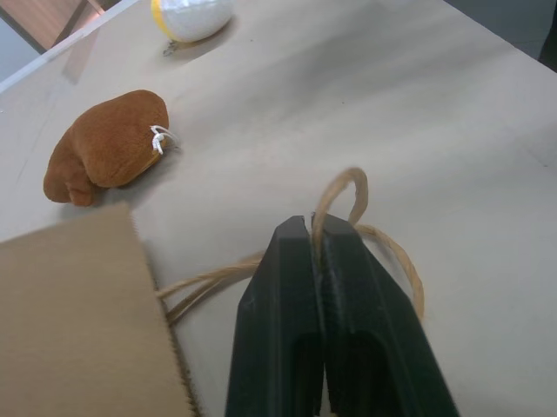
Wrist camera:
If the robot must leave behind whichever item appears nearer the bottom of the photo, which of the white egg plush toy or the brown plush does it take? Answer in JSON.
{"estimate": "the white egg plush toy"}
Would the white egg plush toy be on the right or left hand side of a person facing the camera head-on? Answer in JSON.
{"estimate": "right"}
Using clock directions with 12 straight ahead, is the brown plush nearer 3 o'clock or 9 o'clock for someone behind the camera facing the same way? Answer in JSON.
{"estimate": "9 o'clock"}
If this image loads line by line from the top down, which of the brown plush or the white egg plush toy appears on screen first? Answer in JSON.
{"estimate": "the white egg plush toy"}
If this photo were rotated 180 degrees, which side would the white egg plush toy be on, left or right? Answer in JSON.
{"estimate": "right"}
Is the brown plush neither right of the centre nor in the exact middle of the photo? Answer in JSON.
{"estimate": "yes"}
